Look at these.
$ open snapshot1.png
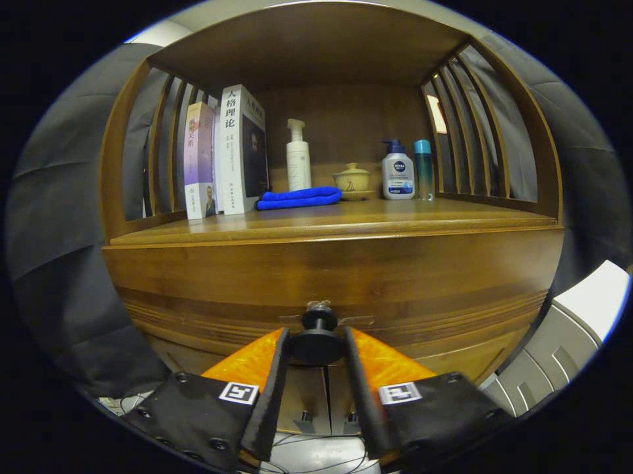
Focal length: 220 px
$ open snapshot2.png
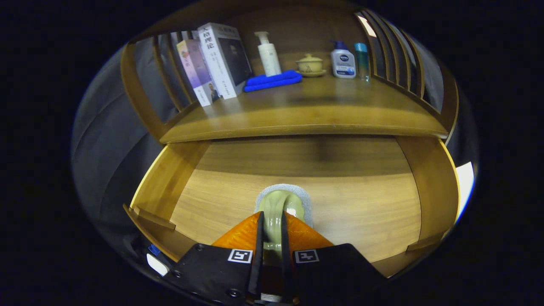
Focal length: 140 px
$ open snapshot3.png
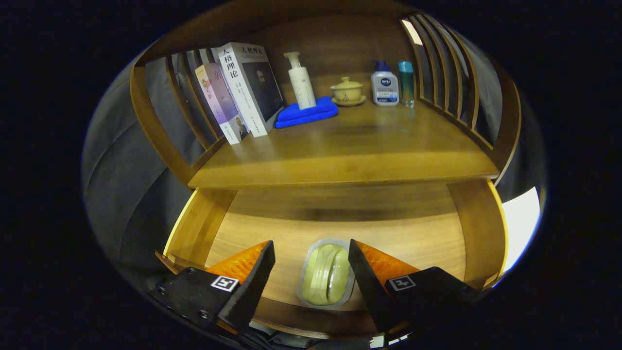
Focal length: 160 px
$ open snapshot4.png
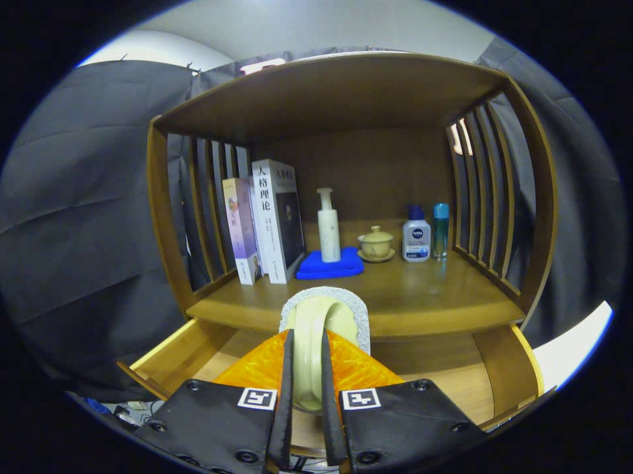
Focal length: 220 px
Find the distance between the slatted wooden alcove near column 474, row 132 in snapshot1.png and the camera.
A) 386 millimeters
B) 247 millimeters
B)
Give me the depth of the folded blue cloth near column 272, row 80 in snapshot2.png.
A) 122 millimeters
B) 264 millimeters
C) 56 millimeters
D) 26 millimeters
B)
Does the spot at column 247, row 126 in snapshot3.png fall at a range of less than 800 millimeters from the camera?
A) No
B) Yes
B)
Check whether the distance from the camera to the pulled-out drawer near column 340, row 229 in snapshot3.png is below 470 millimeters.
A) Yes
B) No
A)
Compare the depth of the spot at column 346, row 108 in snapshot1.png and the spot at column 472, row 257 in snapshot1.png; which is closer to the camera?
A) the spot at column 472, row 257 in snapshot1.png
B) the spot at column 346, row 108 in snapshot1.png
A)
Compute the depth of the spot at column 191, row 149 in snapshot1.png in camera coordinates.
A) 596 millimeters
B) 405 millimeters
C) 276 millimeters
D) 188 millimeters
C)
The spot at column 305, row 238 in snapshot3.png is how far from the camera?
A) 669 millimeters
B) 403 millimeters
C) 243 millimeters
C)
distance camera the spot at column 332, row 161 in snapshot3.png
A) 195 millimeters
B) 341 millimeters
A)
